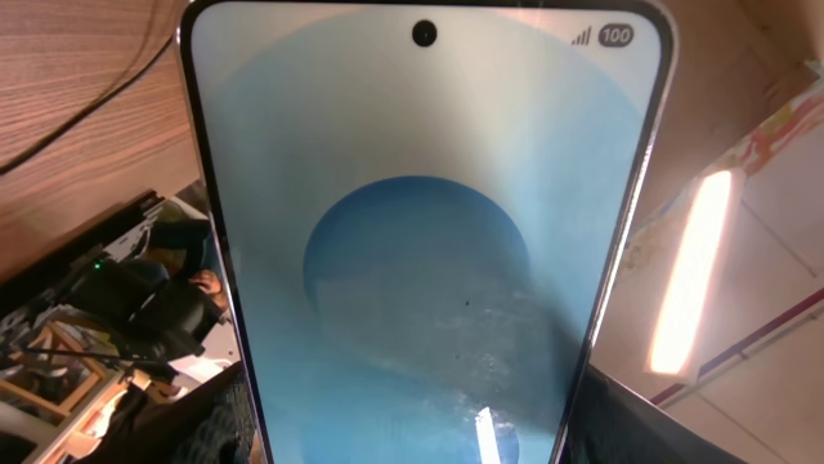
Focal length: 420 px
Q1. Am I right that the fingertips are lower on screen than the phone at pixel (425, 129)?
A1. Yes.

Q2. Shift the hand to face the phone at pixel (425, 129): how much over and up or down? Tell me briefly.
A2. That's 0.003 m right and 0.057 m up.

